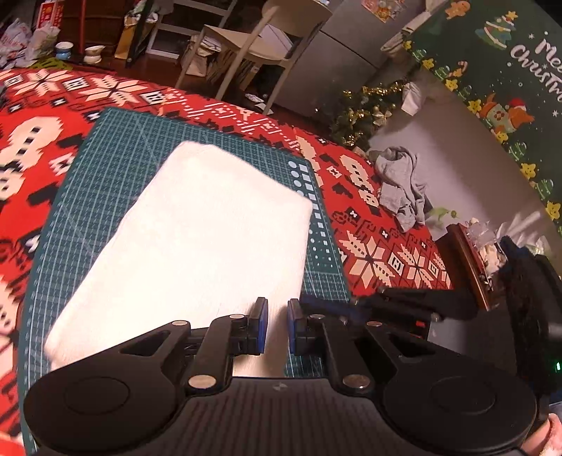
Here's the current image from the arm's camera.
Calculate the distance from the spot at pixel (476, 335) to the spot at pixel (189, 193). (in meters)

Close to 0.223 m.

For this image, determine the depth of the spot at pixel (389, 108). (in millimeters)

Its depth is about 1307 mm.

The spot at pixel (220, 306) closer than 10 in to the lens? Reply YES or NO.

YES

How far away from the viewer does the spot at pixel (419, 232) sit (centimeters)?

Its depth is about 47.2 cm.

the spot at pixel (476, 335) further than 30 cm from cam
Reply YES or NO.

NO

